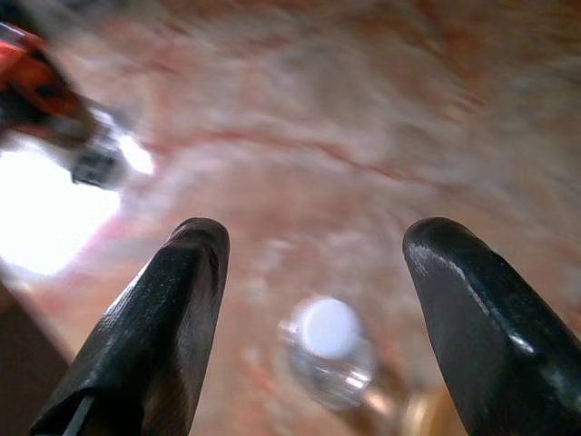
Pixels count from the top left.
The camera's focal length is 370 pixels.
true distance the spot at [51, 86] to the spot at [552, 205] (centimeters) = 56
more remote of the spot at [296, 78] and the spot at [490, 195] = spot at [296, 78]
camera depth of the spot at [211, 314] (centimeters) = 8
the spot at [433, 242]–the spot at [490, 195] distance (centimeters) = 29
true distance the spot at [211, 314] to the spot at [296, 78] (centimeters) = 42
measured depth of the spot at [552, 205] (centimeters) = 33
